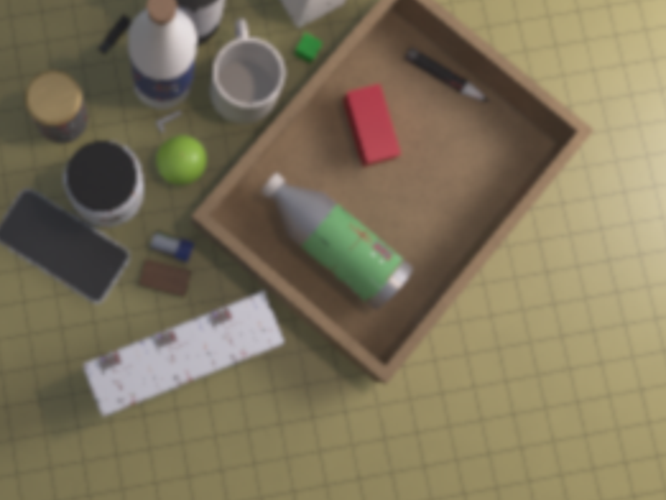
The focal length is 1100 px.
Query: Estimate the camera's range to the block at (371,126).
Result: Looks like 5ft.
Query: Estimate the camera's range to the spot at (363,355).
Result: Looks like 4ft.
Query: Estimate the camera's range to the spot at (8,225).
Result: Looks like 4ft.
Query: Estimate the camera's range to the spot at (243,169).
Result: Looks like 4ft.
